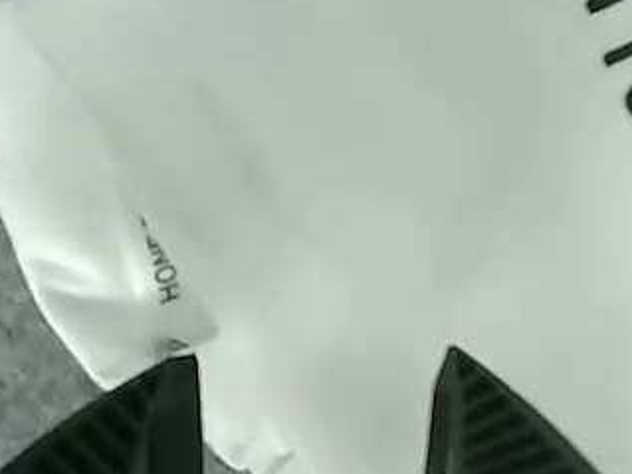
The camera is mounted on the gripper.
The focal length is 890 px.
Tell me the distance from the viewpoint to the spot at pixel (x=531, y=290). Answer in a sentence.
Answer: The spot at pixel (x=531, y=290) has a depth from the camera of 5.9 inches.
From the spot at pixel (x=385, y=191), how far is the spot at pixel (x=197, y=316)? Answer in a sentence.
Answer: The distance separating the spot at pixel (x=385, y=191) and the spot at pixel (x=197, y=316) is roughly 1.4 inches.
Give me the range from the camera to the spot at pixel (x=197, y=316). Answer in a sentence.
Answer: From the viewpoint of this photo, the spot at pixel (x=197, y=316) is 5.6 inches away.
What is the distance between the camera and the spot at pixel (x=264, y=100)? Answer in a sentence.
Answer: From the lens, the spot at pixel (x=264, y=100) is about 5.3 inches away.
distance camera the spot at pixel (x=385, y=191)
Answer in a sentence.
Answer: The spot at pixel (x=385, y=191) appears at a camera distance of 5.6 inches.
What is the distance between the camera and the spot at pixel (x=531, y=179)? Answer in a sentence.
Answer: In this image, the depth of the spot at pixel (x=531, y=179) is roughly 5.7 inches.
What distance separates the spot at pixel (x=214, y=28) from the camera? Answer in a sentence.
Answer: Relative to the camera, the spot at pixel (x=214, y=28) sits at a depth of 5.1 inches.
